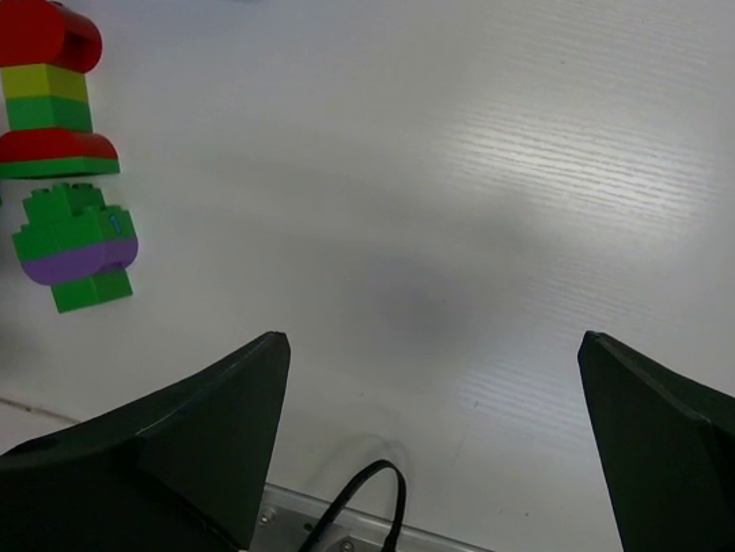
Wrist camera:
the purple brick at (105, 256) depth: 13 inches
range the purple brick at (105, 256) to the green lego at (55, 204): 2 inches
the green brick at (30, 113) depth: 13 inches
